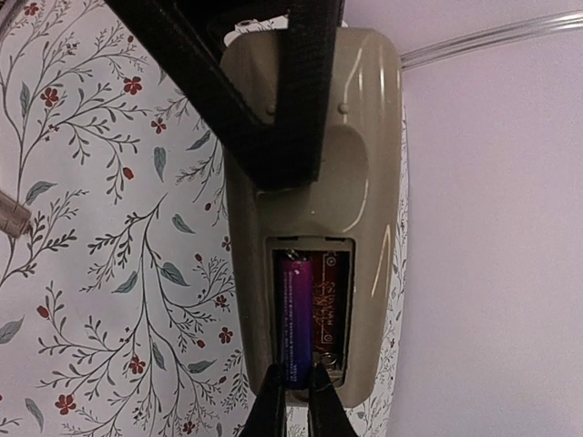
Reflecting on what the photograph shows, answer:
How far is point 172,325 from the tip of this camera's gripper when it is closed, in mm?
197

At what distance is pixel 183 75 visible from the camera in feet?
0.202

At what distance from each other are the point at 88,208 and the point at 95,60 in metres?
0.130

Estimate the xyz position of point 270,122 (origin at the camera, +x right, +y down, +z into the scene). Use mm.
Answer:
(-5, -22, 69)

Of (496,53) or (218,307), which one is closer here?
(218,307)

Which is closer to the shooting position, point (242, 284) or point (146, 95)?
point (242, 284)

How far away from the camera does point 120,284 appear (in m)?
0.222

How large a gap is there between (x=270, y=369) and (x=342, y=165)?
6.3 centimetres

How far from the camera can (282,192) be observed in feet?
0.254

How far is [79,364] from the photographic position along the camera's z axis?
18.6 cm

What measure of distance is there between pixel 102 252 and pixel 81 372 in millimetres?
101

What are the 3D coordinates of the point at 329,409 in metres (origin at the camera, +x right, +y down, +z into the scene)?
(0.009, 0.047, 0.065)

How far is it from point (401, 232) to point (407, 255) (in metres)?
0.059

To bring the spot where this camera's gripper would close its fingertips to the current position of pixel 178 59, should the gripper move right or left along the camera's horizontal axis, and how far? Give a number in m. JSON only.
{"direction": "left", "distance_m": 0.027}

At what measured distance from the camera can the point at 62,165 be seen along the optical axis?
0.632 feet

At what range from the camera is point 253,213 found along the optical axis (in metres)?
0.081

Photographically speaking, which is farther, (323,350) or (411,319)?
(411,319)

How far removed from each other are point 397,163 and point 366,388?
0.080 metres

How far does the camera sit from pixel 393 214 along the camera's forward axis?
0.266 feet

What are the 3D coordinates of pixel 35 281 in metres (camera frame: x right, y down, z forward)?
(-0.190, 0.048, 0.170)

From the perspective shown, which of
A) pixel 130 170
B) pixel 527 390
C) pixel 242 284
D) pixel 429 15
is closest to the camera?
pixel 242 284

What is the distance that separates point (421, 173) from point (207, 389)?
0.589 meters

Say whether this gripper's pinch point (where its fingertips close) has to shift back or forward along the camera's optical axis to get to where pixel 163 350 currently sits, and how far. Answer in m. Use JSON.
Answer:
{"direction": "forward", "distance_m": 0.148}

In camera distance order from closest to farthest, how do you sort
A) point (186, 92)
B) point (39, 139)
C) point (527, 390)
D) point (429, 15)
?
point (186, 92) → point (39, 139) → point (527, 390) → point (429, 15)

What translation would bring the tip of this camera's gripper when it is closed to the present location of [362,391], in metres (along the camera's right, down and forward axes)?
(0.024, 0.012, 0.006)

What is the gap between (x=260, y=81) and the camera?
0.069m

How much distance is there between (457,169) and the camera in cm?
58.5
